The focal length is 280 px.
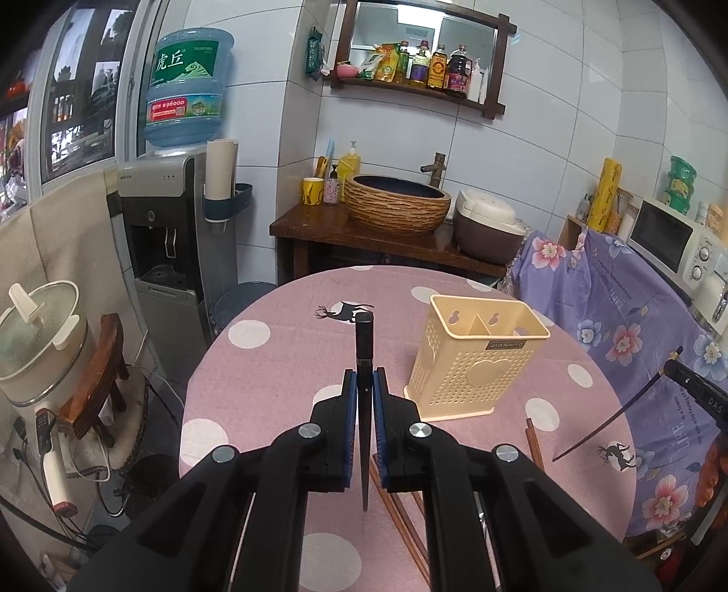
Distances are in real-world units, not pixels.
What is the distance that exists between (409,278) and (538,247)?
0.55 m

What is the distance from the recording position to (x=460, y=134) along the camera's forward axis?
3.312 feet

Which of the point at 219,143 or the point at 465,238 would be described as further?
the point at 465,238

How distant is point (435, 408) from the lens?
13.12 inches

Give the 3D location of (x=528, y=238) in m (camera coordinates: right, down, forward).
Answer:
(0.597, -0.243, 0.869)

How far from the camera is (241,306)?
2.950 ft

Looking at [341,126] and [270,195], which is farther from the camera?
[341,126]

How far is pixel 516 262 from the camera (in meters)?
0.86

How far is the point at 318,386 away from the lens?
1.221ft

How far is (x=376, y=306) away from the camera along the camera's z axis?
551 millimetres

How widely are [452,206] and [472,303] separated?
984 mm

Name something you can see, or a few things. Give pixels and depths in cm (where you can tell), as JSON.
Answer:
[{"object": "woven basin", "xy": [396, 205], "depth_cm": 81.4}, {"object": "pink dotted table", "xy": [272, 364], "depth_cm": 39.1}, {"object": "cream utensil holder", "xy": [473, 355], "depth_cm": 27.3}, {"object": "dark wooden sideboard", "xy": [345, 227], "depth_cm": 90.5}, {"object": "pot", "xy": [41, 337]}, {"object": "water dispenser", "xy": [173, 227]}]

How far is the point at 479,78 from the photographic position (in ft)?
2.58

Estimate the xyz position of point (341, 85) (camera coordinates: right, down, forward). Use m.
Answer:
(-0.100, -0.951, 0.927)

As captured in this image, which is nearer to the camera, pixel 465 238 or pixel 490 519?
pixel 490 519

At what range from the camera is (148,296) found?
2.579 feet

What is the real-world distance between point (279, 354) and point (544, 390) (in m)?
0.46

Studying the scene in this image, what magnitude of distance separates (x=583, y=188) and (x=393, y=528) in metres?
1.59
